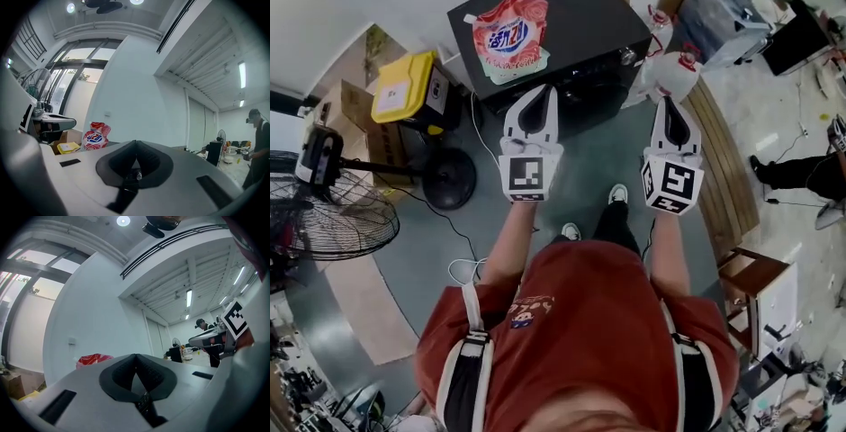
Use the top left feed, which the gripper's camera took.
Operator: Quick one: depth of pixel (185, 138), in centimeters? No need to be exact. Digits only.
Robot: 140
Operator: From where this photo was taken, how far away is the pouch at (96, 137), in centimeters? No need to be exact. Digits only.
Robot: 36
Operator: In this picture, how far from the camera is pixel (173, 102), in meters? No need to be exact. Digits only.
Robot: 1.49
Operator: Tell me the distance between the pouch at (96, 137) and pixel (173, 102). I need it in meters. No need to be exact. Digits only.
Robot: 1.70
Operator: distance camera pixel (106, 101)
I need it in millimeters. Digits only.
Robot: 1118
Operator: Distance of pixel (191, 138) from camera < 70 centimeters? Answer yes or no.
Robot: No
